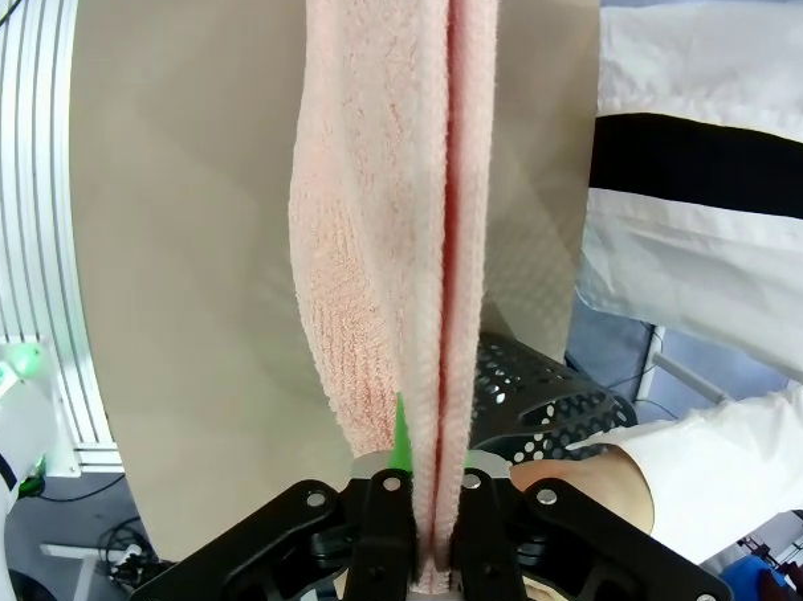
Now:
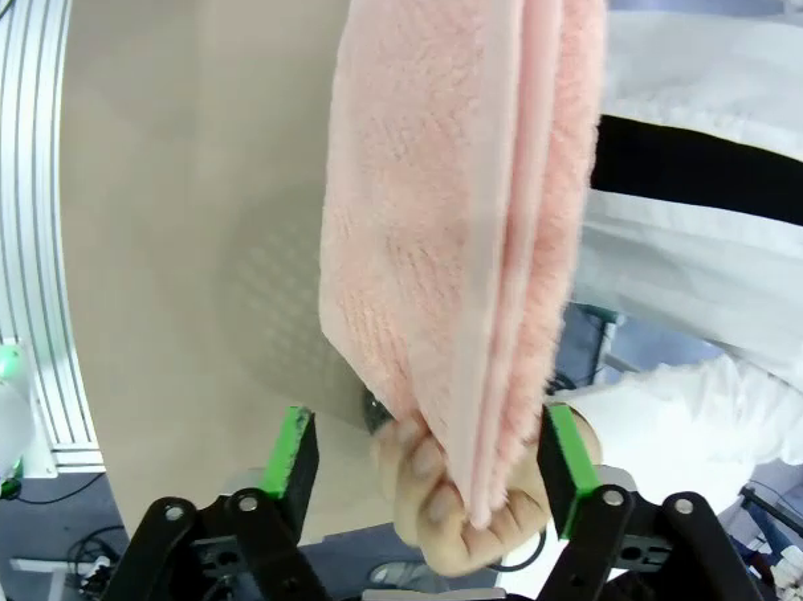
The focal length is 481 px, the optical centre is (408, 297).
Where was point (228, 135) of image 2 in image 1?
[251, 126]
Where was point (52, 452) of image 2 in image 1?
[75, 451]
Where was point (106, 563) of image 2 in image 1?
[137, 551]
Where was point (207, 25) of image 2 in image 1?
[226, 8]
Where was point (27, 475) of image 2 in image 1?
[50, 474]
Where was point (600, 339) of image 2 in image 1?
[650, 338]
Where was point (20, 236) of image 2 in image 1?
[39, 232]
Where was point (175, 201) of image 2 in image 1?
[195, 198]
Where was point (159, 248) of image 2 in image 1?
[178, 248]
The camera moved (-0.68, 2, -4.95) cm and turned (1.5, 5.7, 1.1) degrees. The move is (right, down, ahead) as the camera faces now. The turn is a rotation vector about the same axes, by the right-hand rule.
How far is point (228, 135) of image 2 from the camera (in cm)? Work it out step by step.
Match in image 1: (251, 126)
Lens distortion: too large to triangulate
Depth ≈ 47.3 cm
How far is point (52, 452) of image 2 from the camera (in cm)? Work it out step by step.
Match in image 1: (75, 451)
Lens distortion: too large to triangulate
Depth ≈ 59.8 cm
